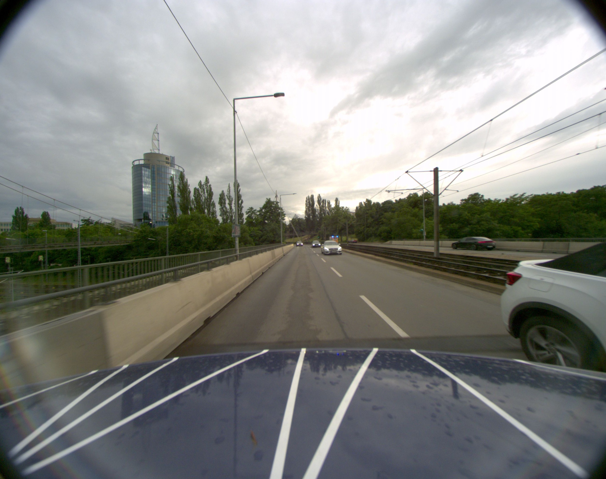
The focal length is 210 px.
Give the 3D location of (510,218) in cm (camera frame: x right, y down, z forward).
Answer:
(4706, -530, 4864)

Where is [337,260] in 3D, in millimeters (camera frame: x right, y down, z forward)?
(2641, 1434, 16644)

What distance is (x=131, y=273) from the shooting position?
524 cm

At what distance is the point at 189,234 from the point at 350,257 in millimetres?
47354

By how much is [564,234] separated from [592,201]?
83.0 feet

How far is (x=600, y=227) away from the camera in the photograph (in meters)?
42.9

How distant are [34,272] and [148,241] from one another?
143ft

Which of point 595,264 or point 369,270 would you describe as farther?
point 369,270

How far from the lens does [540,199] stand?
4862 cm

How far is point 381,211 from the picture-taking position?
238 feet

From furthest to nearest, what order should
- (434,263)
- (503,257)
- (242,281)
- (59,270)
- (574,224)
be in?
1. (59,270)
2. (574,224)
3. (434,263)
4. (242,281)
5. (503,257)

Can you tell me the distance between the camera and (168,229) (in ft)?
180

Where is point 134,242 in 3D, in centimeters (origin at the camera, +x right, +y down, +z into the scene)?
(-4800, 13, 6005)

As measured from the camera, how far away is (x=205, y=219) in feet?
186

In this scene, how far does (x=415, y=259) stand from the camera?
51.3ft

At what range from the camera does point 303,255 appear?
904 inches

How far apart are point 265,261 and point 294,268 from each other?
1.91m

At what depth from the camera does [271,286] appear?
7.85 metres

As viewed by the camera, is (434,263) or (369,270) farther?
(434,263)

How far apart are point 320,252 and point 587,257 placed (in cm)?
2471

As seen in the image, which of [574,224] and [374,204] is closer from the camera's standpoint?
[574,224]

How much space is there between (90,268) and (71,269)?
592 cm

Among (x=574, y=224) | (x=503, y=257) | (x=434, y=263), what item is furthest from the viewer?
(x=574, y=224)
